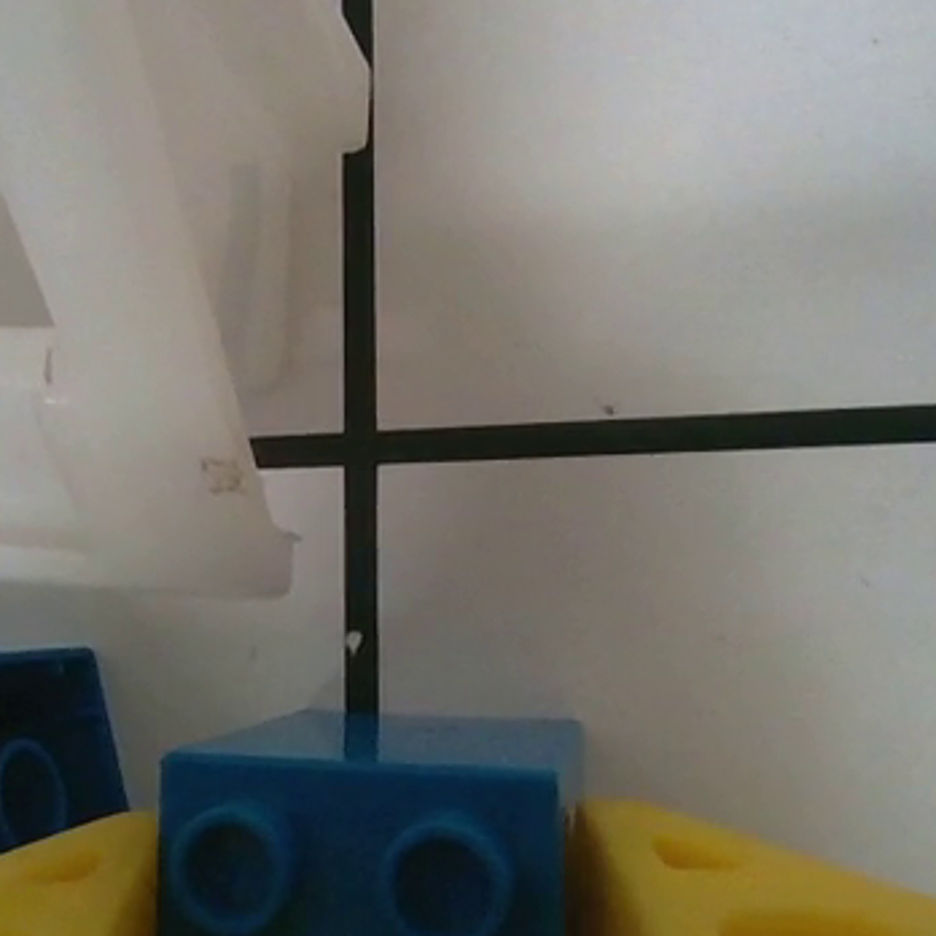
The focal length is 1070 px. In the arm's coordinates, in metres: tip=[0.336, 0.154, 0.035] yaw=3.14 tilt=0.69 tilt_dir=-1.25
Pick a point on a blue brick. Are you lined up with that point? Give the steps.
Blue brick: at (364, 921)
Going straight down, the gripper lands at: (372, 866)
Offset right in the picture ≈ 0.002 m
Offset up in the picture ≈ -0.002 m
Picture right, in the arm's axes = (cos(yaw), sin(yaw)) = (cos(3.14), sin(3.14)) = (-1.000, 0.002)
Picture up, in the arm's axes = (-sin(yaw), cos(yaw)) = (-0.002, -1.000)
Move = offset right × picture right + offset up × picture up = 0.002 × (-1.000, 0.002) + (-0.002) × (-0.002, -1.000) = (-0.002, 0.002) m
Target = tip + move = (0.336, 0.154) + (-0.002, 0.002) = (0.334, 0.156) m
Distance to move = √((-0.002)² + 0.002²) = 0.003 m
Lined up (within 0.02 m)? 0.003 < 0.02, so yes
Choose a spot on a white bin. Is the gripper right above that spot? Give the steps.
White bin: at (108, 302)
Going straight down, the gripper lands at: (372, 866)
Offset right in the picture ≈ -0.011 m
Offset up in the picture ≈ 0.043 m
Picture right, in the arm's axes = (cos(yaw), sin(yaw)) = (cos(3.14), sin(3.14)) = (-1.000, 0.002)
Picture up, in the arm's axes = (-sin(yaw), cos(yaw)) = (-0.002, -1.000)
Move = offset right × picture right + offset up × picture up = -0.011 × (-1.000, 0.002) + 0.043 × (-0.002, -1.000) = (0.011, -0.043) m
Target = tip + move = (0.336, 0.154) + (0.011, -0.043) = (0.347, 0.111) m
Distance to move = √(0.011² + (-0.043)²) = 0.044 m
Lined up (within 0.02 m)? 0.044 ≥ 0.02, so no
